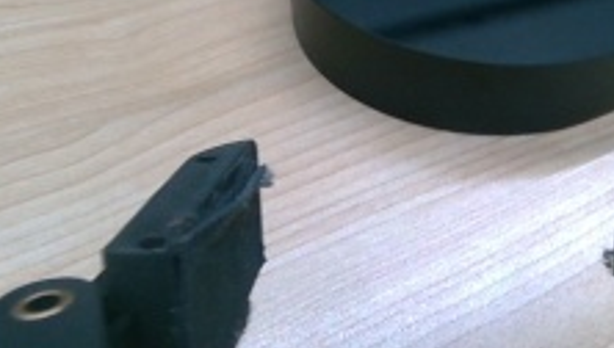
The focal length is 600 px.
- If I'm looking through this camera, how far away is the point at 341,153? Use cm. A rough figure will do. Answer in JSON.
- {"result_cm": 19}
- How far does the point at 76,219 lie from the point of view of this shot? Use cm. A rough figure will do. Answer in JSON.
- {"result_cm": 18}
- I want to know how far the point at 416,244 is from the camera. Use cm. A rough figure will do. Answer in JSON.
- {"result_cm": 17}
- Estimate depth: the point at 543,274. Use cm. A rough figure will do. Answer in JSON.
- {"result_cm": 16}
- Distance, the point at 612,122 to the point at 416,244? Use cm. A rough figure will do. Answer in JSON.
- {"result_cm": 9}
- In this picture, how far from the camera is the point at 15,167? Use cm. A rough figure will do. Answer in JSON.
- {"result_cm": 20}
